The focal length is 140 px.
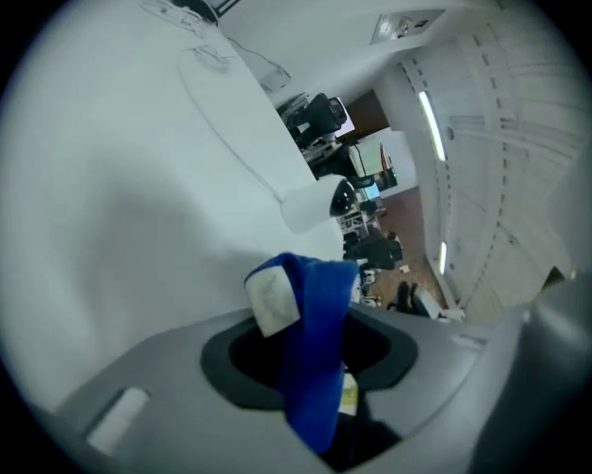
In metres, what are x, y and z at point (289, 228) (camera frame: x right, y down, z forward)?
(-0.011, -0.014, 0.227)

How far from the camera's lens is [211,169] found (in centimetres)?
13.0

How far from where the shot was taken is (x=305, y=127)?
156.0 centimetres

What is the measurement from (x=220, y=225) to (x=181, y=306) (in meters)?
0.076

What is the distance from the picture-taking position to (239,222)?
14.7 cm

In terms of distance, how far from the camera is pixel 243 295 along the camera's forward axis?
0.125m

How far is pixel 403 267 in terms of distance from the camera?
430.1 cm

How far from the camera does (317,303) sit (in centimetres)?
7.6

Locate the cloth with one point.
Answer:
(315, 352)

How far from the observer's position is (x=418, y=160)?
2.474 metres

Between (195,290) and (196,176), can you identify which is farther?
(196,176)

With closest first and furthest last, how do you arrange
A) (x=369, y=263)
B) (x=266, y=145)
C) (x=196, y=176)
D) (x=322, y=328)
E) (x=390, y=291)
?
(x=322, y=328) → (x=196, y=176) → (x=266, y=145) → (x=369, y=263) → (x=390, y=291)

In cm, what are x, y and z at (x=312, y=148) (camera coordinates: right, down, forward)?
(23.6, -133.0, 192.9)

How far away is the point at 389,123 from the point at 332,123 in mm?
3141

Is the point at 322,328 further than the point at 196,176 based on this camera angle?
No

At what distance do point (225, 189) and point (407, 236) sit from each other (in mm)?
6352

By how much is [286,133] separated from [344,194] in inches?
12.08

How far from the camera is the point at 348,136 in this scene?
4.244 metres
